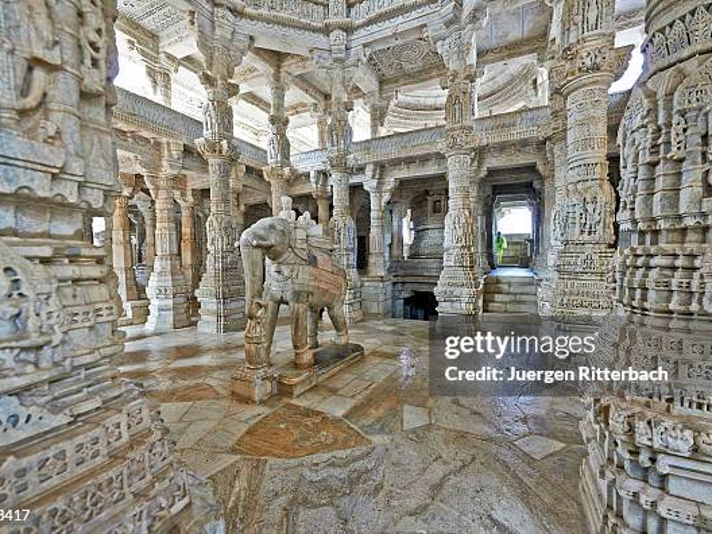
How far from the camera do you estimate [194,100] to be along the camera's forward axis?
1403 centimetres

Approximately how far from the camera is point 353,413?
3.42 meters

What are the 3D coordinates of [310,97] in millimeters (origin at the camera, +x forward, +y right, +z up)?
(12333, -1825, 6835)

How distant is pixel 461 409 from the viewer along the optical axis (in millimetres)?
3506

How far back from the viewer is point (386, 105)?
41.3 feet

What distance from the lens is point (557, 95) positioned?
20.0ft

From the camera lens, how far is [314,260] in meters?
4.43

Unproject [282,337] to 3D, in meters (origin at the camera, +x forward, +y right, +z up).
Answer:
(6.81, -1.64, -1.59)

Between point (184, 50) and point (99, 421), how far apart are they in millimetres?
12967

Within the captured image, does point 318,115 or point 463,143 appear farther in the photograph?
point 318,115

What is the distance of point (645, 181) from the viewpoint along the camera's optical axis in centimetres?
206

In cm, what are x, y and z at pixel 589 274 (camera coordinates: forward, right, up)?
(435, 333, -11)

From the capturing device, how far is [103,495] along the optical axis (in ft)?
4.49

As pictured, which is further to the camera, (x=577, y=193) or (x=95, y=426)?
(x=577, y=193)

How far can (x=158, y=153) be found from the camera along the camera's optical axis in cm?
867

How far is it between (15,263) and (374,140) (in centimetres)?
1050

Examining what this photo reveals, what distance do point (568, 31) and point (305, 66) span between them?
24.1 feet

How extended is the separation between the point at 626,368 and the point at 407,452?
1789mm

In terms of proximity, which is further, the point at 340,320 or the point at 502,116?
the point at 502,116

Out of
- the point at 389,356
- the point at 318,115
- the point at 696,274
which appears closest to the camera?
the point at 696,274

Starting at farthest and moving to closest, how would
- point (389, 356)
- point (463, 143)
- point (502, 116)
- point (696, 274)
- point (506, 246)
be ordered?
point (506, 246) → point (502, 116) → point (463, 143) → point (389, 356) → point (696, 274)

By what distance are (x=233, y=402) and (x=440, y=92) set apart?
51.3 ft

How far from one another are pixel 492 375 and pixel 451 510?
279 cm
